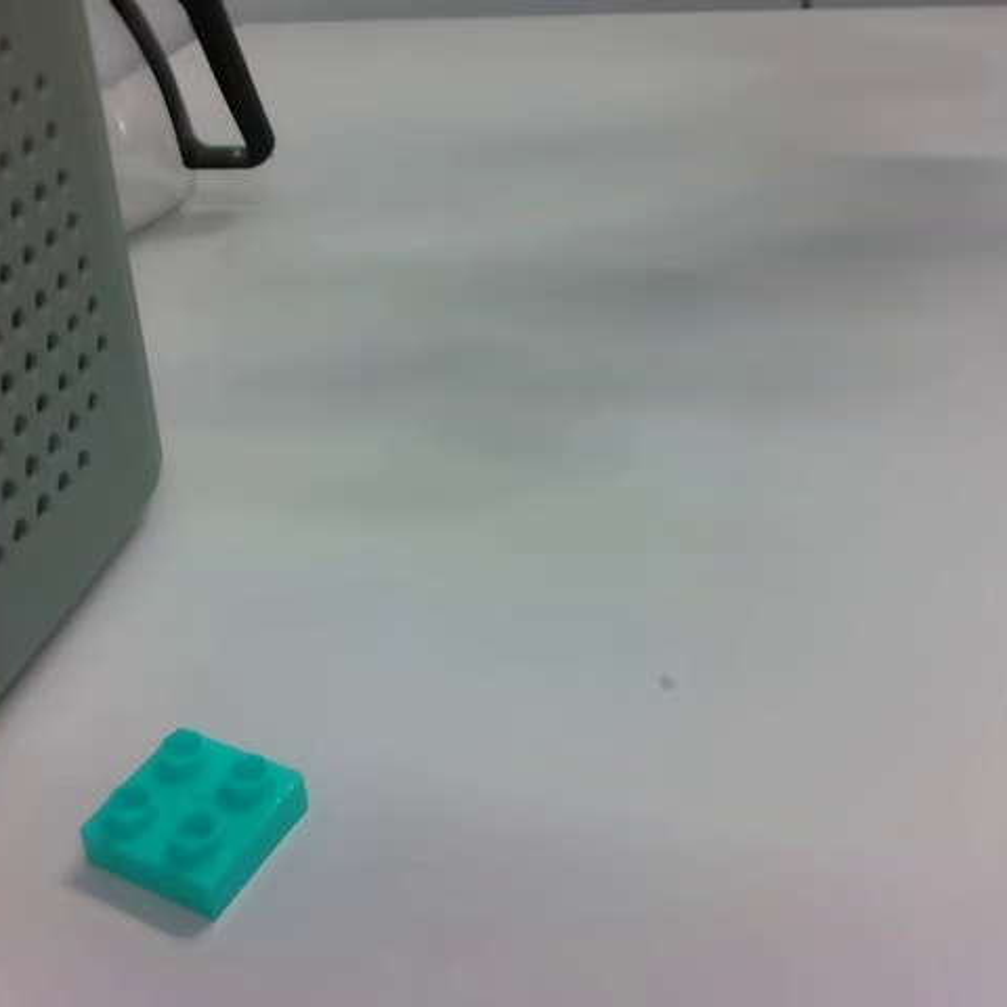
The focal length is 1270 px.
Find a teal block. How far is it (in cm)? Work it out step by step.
Location: (202, 812)
Edge pixels: (140, 884), (248, 754)
Apparent size = sqrt((248 - 140)^2 + (884 - 754)^2) = 169 px
Real size ≈ 3.2 cm
Distance from the camera = focal length * real size / apparent size = 1270 * 3.2 / 169 = 24.0 cm
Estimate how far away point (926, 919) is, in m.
0.222
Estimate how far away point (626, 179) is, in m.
0.538
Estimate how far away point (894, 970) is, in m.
0.214
